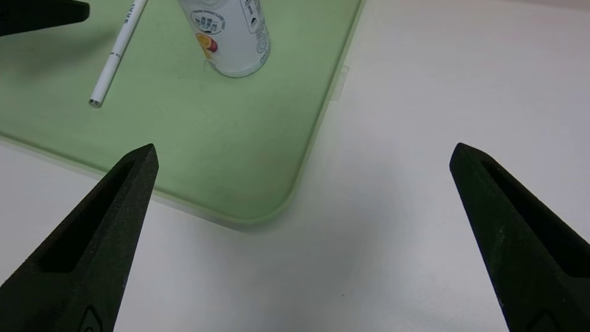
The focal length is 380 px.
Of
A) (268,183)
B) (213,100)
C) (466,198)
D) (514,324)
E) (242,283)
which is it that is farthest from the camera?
(213,100)

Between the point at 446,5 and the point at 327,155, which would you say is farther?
the point at 446,5

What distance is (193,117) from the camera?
0.948 ft

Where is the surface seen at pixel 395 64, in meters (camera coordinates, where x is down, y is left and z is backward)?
(-0.075, -0.074, -0.288)

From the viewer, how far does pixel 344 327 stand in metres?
0.229

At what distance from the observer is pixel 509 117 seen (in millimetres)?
265

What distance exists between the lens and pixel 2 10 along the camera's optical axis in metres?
0.215

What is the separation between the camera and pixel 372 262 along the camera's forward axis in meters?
0.241

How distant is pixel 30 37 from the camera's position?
33.7 cm

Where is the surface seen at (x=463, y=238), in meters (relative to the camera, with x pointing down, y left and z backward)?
(0.045, -0.103, -0.240)

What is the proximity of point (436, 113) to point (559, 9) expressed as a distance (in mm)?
123

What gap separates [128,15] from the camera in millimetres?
325

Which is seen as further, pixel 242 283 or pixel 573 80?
pixel 573 80

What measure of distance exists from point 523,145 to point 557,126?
2.6 centimetres

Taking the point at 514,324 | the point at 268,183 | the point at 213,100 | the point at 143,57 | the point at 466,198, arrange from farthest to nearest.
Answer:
the point at 143,57, the point at 213,100, the point at 268,183, the point at 466,198, the point at 514,324

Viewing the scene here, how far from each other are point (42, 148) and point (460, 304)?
0.322 metres

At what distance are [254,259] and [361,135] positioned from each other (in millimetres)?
113

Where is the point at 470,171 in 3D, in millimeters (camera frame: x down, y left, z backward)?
(2, -48, -109)

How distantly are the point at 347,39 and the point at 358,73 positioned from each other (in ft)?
0.097

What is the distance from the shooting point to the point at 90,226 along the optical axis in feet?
0.276

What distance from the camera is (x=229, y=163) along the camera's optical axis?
0.273 meters

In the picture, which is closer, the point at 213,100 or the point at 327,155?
the point at 327,155

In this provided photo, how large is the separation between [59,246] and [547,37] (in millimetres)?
326
